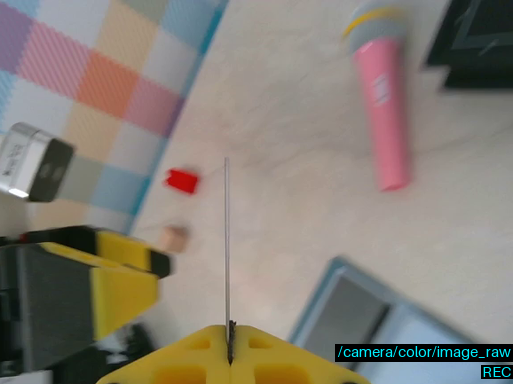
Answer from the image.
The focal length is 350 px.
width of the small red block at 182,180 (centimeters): 4
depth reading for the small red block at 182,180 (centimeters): 53
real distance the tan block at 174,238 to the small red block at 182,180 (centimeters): 9
